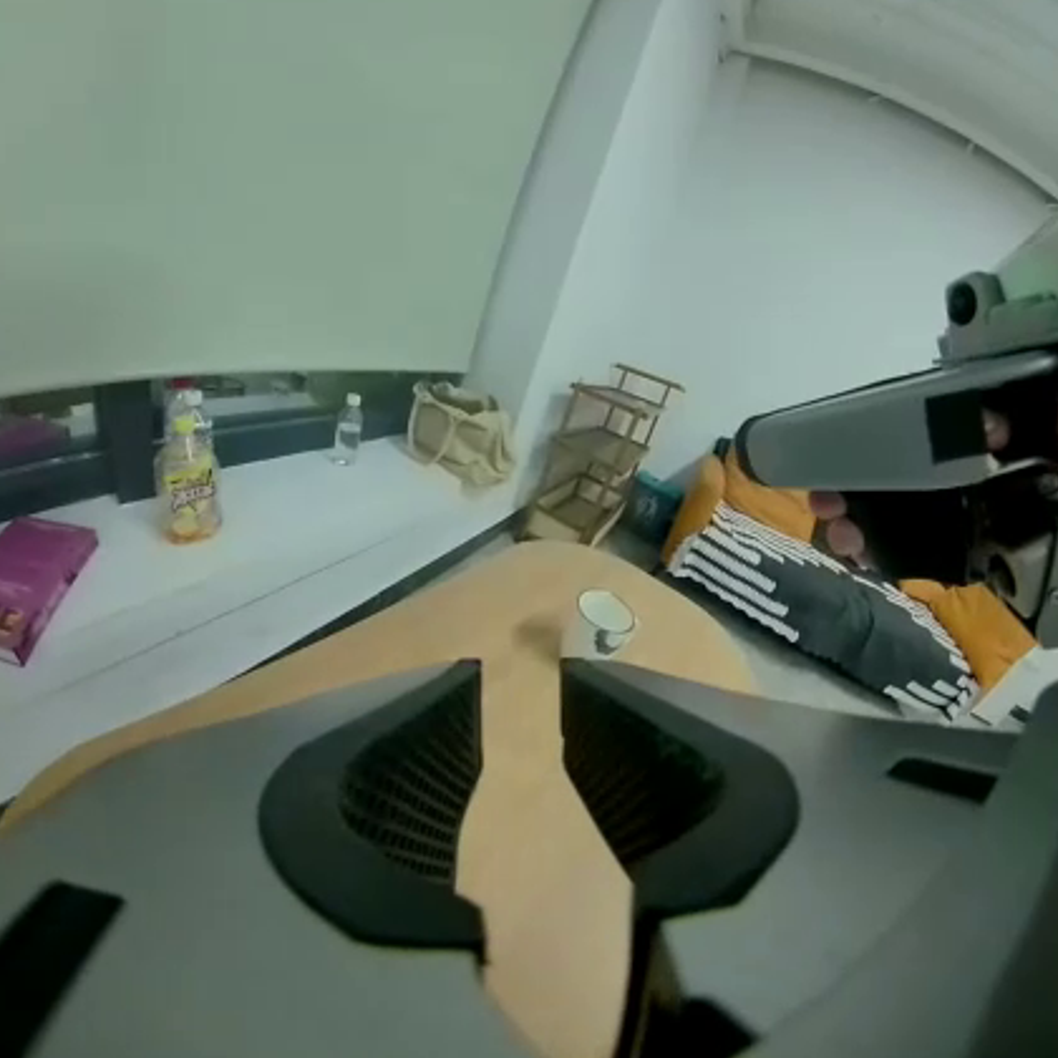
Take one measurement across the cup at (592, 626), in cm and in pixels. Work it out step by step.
Real size ≈ 7.4 cm
Edges: (573, 618), (629, 642)
Size in pixels = √((629 − 573)² + (642 − 618)²) = 61 px
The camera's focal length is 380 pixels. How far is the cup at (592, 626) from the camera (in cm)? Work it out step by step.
Depth = focal length × real size / size in pixels = 380 × 7.4 / 61 = 46.1 cm
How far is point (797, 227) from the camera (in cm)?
144.1
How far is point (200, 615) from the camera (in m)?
0.46
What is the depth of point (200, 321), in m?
0.46
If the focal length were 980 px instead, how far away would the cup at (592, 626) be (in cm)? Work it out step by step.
Depth = focal length × real size / size in pixels = 980 × 7.4 / 61 = 118.9 cm
